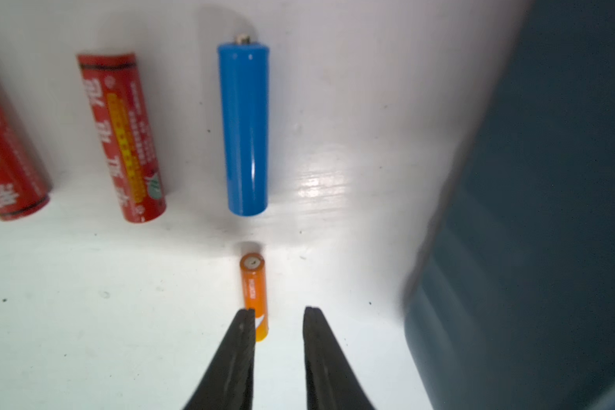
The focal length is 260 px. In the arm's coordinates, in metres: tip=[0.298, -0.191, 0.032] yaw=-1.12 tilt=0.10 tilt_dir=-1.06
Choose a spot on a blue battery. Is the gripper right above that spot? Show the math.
Blue battery: pixel (243, 127)
Going straight down, the gripper lands at: (277, 268)
Gap right in the image ≈ -0.009 m
Gap up in the image ≈ 0.066 m
Image right, in the arm's axes = (cos(yaw), sin(yaw)) = (cos(-1.12), sin(-1.12)) = (0.436, -0.900)
Image up, in the arm's axes = (-sin(yaw), cos(yaw)) = (0.900, 0.436)
Move = gap right · image right + gap up · image up = -0.009 · (0.436, -0.900) + 0.066 · (0.900, 0.436) = (0.055, 0.037) m
Goal = tip + move = (0.298, -0.191) + (0.055, 0.037) = (0.353, -0.154) m
Length of the move = √(0.055² + 0.037²) = 0.066 m
Lined up (within 0.02 m)? 0.066 ≥ 0.02, so no
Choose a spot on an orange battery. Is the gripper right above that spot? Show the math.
Orange battery: pixel (254, 293)
Going straight down, the gripper lands at: (277, 268)
Gap right in the image ≈ -0.010 m
Gap up in the image ≈ -0.005 m
Image right, in the arm's axes = (cos(yaw), sin(yaw)) = (cos(-1.12), sin(-1.12)) = (0.436, -0.900)
Image up, in the arm's axes = (-sin(yaw), cos(yaw)) = (0.900, 0.436)
Move = gap right · image right + gap up · image up = -0.010 · (0.436, -0.900) + (-0.005) · (0.900, 0.436) = (-0.009, 0.007) m
Goal = tip + move = (0.298, -0.191) + (-0.009, 0.007) = (0.289, -0.184) m
Length of the move = √((-0.009)² + 0.007²) = 0.011 m
Lined up (within 0.02 m)? 0.011 < 0.02, so yes
